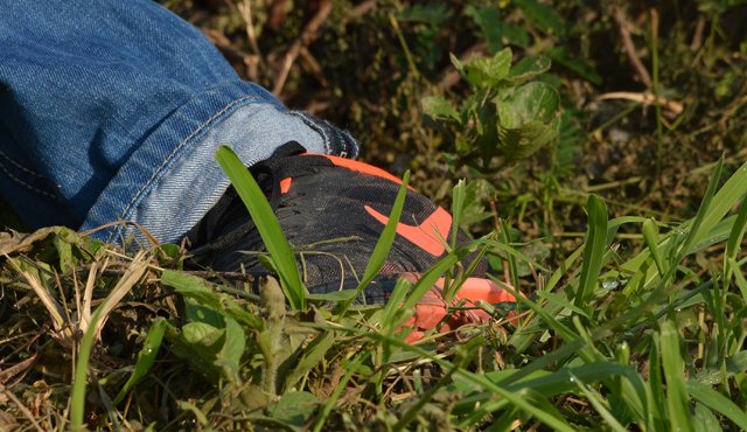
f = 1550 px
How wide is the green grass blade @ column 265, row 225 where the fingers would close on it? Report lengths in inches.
0.4 in
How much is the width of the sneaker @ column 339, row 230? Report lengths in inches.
3.2 in
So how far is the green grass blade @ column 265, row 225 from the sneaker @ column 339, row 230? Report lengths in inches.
5.4 in
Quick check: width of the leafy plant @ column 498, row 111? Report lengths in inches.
3.1 in
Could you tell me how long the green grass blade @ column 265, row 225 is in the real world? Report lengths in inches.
3.7 in
